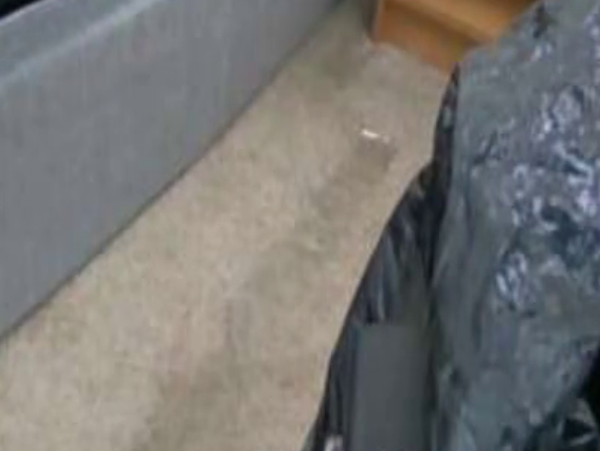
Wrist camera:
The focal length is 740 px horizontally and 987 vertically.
Q: Which one is farther, camera-wise: the spot at pixel [163, 245] or the spot at pixel [545, 251]?
A: Between the spot at pixel [163, 245] and the spot at pixel [545, 251], the one lying at greater depth is the spot at pixel [163, 245].
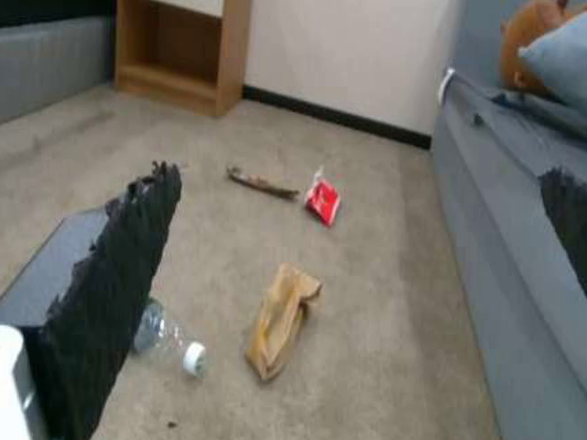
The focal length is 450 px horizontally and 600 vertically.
Q: Which one is farther, camera-wise: the spot at pixel [12, 113] or the spot at pixel [474, 268]?
A: Between the spot at pixel [12, 113] and the spot at pixel [474, 268], the one lying at greater depth is the spot at pixel [12, 113].
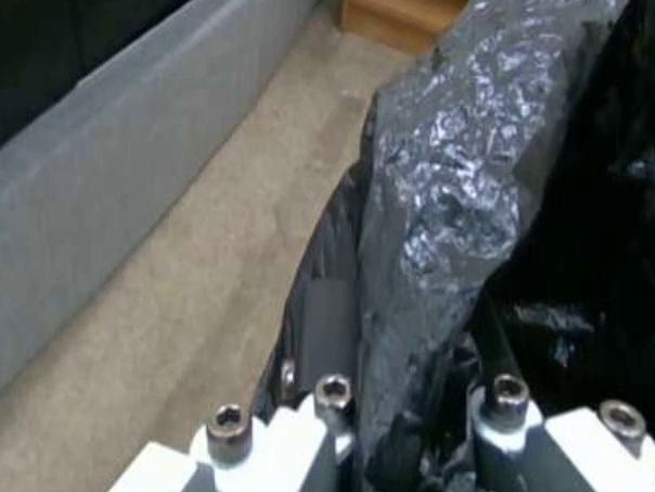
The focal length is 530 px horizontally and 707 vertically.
Q: Which one is farther, camera-wise: the spot at pixel [285, 215] or the spot at pixel [132, 133]?
A: Between the spot at pixel [285, 215] and the spot at pixel [132, 133], the one lying at greater depth is the spot at pixel [285, 215].
